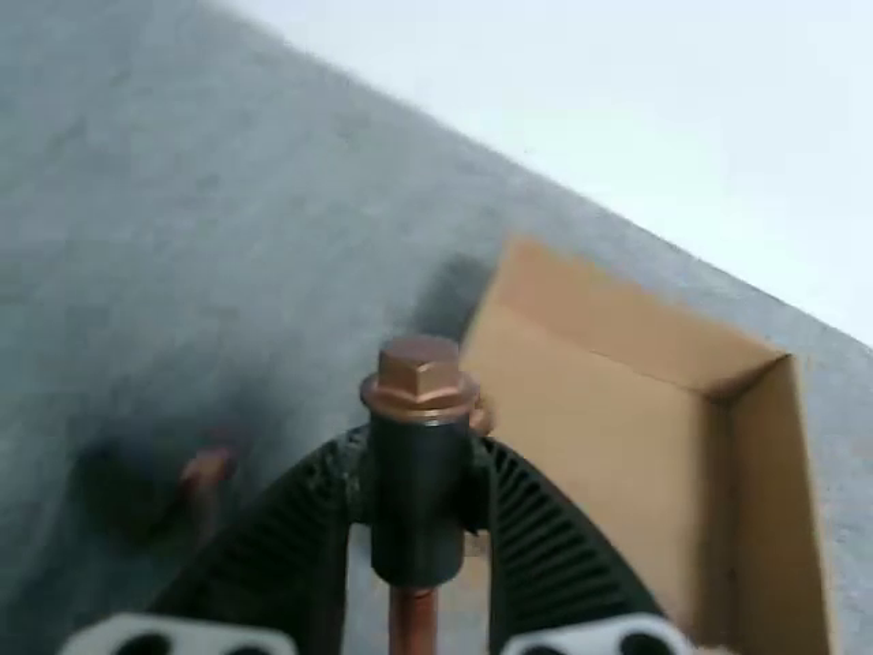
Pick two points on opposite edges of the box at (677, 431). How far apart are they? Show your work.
True span ≈ 17.6 cm
Opposite edges: (505, 252), (824, 584)
Apparent span = √((824 − 505)² + (584 − 252)²) = 460 px
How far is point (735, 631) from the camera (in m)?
0.246
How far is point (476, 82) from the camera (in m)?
0.407
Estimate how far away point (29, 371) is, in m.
0.237
